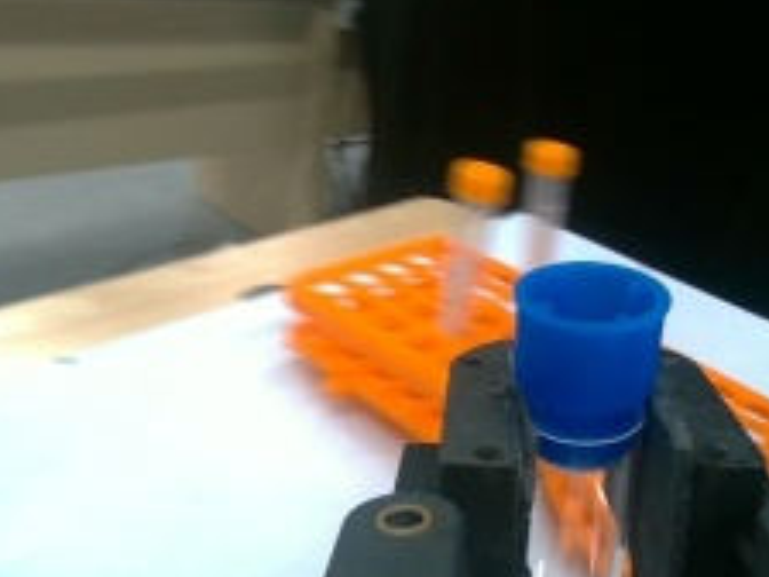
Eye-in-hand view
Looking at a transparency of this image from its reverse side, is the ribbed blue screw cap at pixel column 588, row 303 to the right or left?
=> left
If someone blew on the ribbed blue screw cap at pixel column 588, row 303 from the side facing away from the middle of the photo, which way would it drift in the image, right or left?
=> left
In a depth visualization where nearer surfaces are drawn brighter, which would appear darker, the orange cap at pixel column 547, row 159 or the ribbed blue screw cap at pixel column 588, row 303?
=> the orange cap
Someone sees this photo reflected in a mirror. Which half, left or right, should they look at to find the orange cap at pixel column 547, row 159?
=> left
